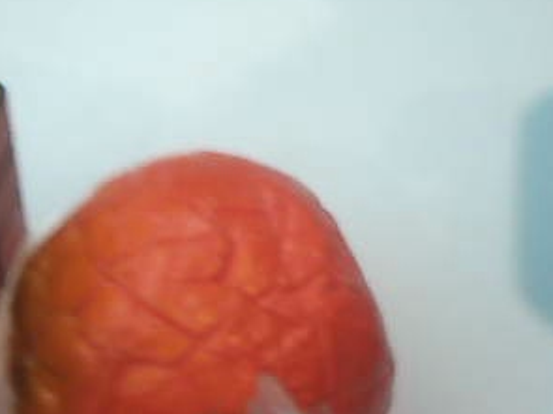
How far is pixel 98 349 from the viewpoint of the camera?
139 millimetres

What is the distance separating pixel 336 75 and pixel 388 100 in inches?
0.71

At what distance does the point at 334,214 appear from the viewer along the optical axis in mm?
237

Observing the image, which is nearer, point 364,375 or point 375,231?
point 364,375

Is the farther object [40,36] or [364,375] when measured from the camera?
[40,36]

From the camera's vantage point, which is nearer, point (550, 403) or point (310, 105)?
point (550, 403)

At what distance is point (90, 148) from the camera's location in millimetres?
235

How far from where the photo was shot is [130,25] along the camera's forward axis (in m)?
0.26

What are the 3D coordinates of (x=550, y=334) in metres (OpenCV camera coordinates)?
(0.073, 0.034, 0.228)

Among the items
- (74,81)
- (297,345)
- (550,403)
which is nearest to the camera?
(297,345)

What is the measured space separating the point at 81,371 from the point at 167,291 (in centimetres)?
1.9

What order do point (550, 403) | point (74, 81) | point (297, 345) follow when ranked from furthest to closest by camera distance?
point (74, 81), point (550, 403), point (297, 345)

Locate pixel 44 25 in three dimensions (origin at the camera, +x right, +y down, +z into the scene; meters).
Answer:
(-0.069, -0.054, 0.253)

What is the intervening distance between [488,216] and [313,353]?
119 mm

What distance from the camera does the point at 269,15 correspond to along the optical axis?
0.27m

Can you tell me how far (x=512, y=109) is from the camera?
26.7 centimetres

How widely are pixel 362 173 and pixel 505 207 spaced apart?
43mm

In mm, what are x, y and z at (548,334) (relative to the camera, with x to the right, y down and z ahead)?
(73, 34, 228)

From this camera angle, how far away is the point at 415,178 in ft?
0.81

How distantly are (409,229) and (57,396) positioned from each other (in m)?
0.12

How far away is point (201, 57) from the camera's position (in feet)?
0.84

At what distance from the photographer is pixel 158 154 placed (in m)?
0.24

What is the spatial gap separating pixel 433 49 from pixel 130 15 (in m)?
0.10
